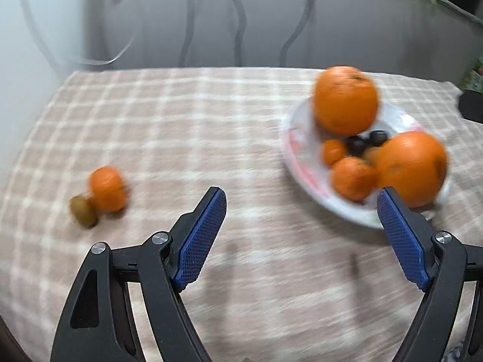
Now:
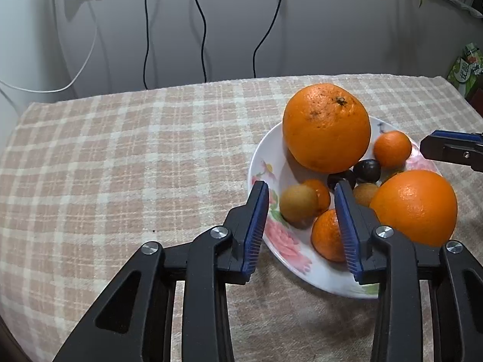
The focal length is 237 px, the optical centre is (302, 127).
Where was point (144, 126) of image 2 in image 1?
[189, 94]
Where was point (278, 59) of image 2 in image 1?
[304, 58]
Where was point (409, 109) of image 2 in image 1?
[417, 104]
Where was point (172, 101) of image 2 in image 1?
[215, 77]
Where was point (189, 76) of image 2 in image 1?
[222, 66]
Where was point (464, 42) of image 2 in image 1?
[476, 55]
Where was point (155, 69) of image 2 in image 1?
[192, 56]
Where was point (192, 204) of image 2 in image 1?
[231, 153]
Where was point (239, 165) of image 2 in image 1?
[272, 128]
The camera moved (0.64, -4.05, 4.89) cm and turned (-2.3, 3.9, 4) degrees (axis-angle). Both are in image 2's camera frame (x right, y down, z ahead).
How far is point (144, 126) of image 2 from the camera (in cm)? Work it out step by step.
In image 1: (189, 94)
Lens distortion: too large to triangulate
Estimated depth ≈ 20.9 cm
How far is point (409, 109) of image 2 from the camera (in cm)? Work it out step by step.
In image 1: (417, 104)
Lens distortion: too large to triangulate
Estimated depth ≈ 33.9 cm
